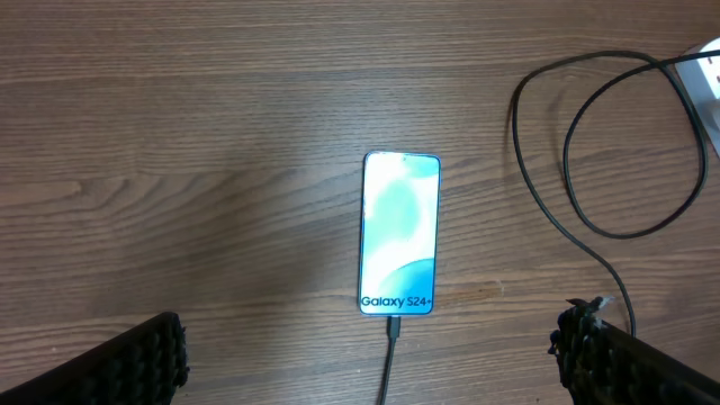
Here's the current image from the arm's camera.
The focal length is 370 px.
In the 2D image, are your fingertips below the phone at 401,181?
yes

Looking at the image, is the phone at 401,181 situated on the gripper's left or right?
right

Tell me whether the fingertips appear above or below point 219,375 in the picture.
above

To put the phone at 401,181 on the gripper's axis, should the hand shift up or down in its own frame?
down

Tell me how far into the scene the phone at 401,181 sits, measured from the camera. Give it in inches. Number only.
13.9

